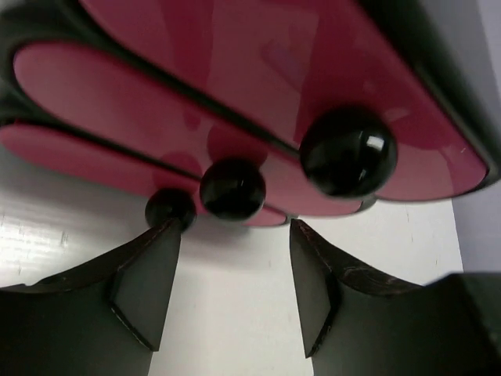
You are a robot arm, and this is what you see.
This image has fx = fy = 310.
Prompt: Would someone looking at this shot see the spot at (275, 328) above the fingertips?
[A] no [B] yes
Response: A

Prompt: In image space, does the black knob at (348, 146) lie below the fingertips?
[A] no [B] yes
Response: A

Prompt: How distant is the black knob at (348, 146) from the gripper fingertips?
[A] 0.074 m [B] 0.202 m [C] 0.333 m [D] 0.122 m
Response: A

